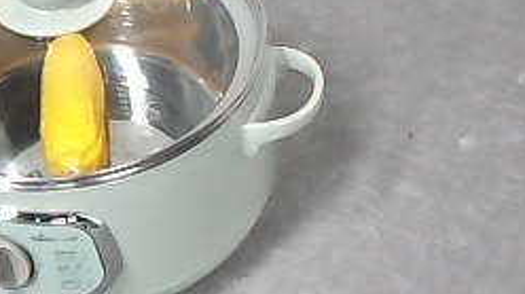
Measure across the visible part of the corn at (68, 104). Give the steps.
Physical size ~ 3.9 cm
Endpoints: (41, 107), (104, 101)
Size in the image = sqrt((104 - 41)**2 + (107 - 101)**2) = 63 px
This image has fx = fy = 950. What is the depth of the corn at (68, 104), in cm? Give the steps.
Distance from the camera = focal length * physical size / size in the image = 950 * 3.9 / 63 = 58.8 cm
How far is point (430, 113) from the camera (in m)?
0.695
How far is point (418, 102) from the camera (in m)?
0.702
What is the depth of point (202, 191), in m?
0.526
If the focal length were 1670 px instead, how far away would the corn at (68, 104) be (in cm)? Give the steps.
Distance from the camera = focal length * physical size / size in the image = 1670 * 3.9 / 63 = 103.4 cm
